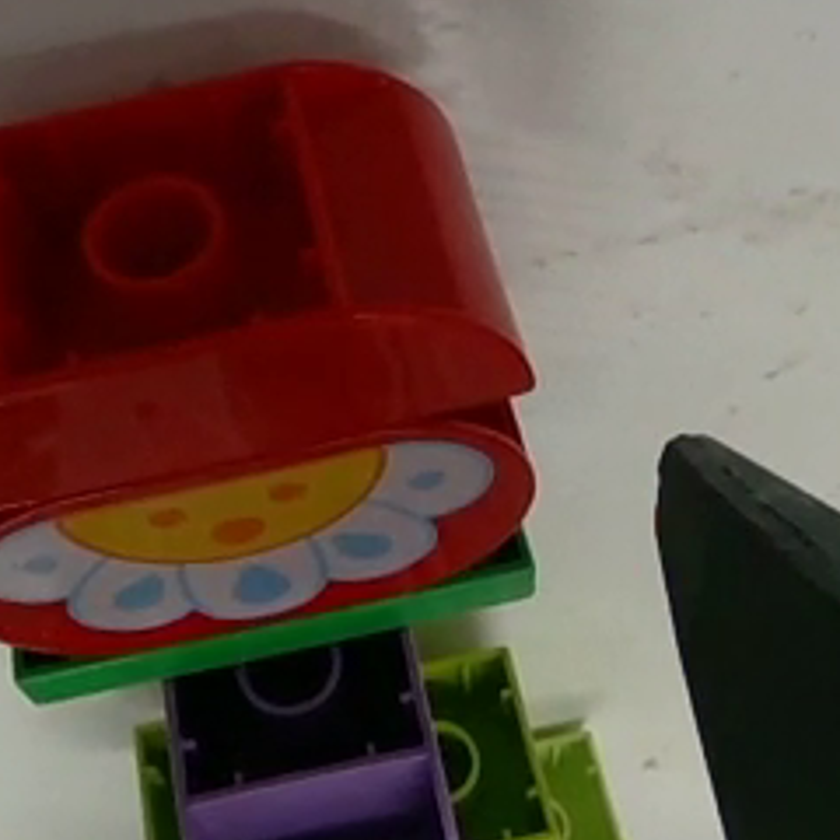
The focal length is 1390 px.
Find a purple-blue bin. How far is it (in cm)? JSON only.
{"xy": [309, 775], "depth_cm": 16.2}
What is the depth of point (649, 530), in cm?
22.9
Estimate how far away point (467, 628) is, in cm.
24.4
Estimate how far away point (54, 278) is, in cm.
12.5
